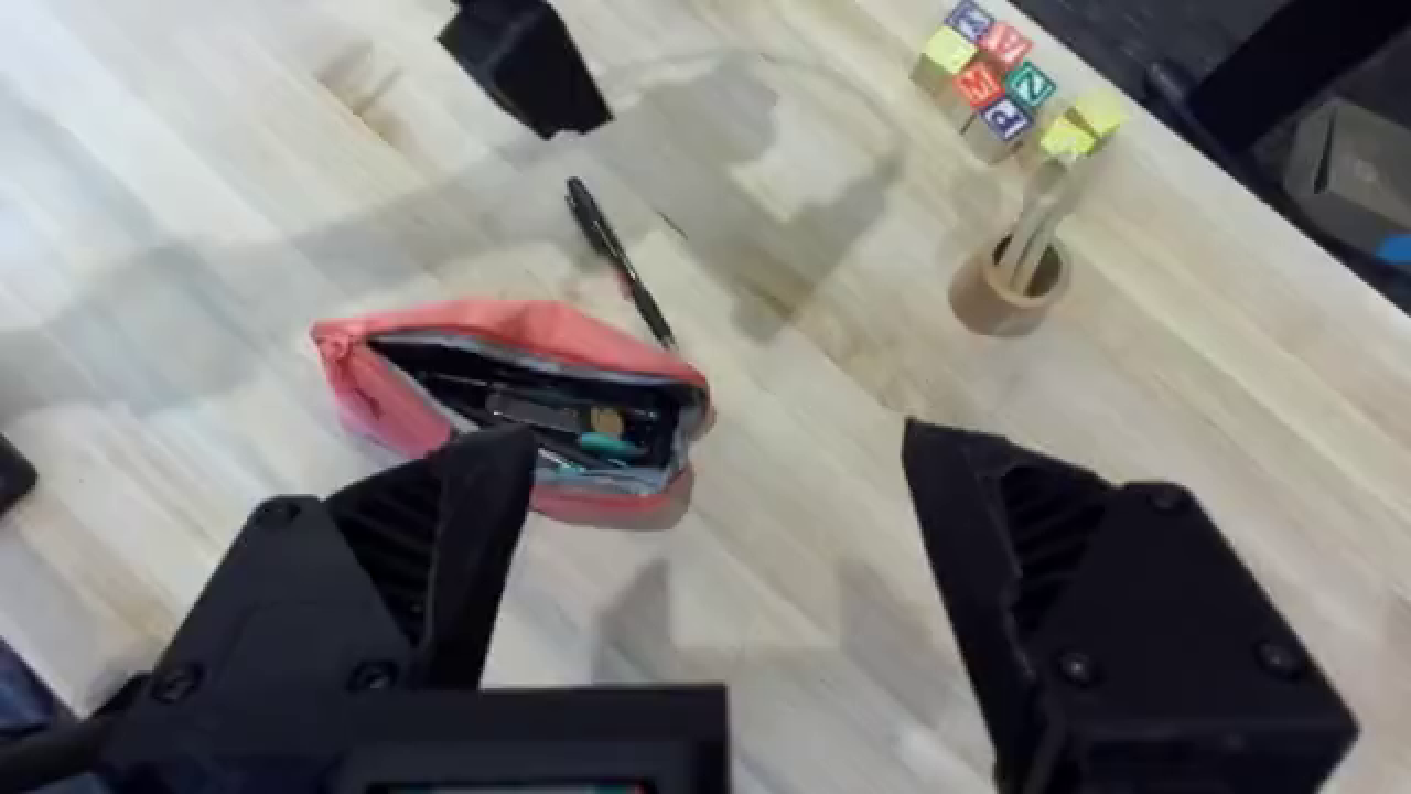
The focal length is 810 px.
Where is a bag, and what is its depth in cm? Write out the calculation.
Position in the image: (453, 367)
Endpoints: (348, 320), (688, 466)
Size in pixels = √((688 - 348)² + (466 - 320)²) = 370 px
True size ≈ 20.3 cm
Depth = focal length × true size / size in pixels = 810 × 20.3 / 370 = 44.4 cm
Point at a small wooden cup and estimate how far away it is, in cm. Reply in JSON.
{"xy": [1002, 312], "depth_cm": 51.1}
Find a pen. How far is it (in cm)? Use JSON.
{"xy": [589, 217], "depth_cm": 54.0}
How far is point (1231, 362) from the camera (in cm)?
56.0
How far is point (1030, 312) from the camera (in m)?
0.50
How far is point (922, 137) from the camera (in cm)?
58.4
